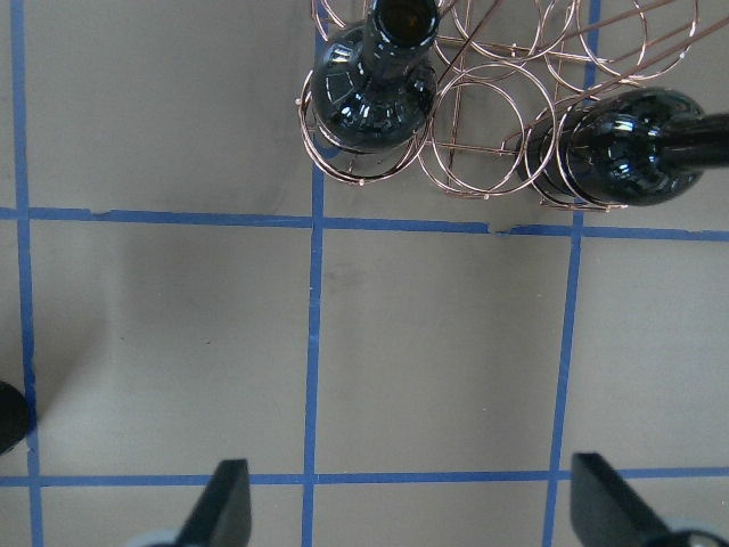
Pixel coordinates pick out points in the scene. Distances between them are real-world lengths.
distance from the point at (512, 308) to the point at (98, 458) is roughly 15.7 inches
The distance from the camera to the point at (441, 111) comes out to 18.1 inches.
The estimated depth of the point at (441, 446) from the camera is 19.8 inches.
Measured in 3D, the distance from the point at (393, 189) to the point at (293, 206) is 3.5 inches.
Along the camera's viewing axis, the point at (293, 206) is 18.1 inches out.
